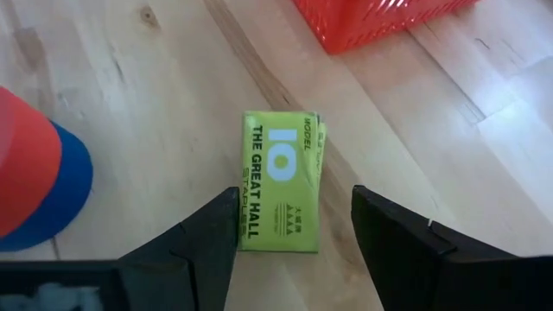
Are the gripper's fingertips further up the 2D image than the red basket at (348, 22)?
No.

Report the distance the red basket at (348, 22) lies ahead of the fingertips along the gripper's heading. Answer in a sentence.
The red basket at (348, 22) is 5.7 centimetres ahead.

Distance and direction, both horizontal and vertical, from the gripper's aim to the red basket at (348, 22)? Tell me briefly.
Approximately 2.6 centimetres right and 6.8 centimetres up.

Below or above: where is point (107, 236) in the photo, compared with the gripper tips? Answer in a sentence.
In the photo, point (107, 236) is below the gripper tips.

